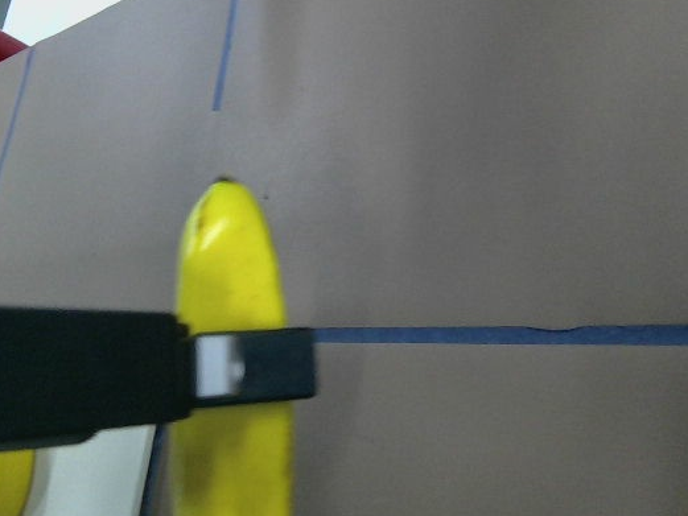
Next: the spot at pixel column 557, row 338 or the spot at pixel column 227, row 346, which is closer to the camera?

The spot at pixel column 227, row 346.

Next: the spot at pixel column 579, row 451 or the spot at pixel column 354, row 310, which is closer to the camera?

The spot at pixel column 579, row 451.

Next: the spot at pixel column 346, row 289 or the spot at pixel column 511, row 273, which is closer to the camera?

The spot at pixel column 511, row 273.

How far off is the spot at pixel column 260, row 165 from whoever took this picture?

496 mm.

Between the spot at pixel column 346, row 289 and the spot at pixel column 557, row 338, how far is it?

143 mm.

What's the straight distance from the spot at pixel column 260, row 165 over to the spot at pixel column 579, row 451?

315 mm.

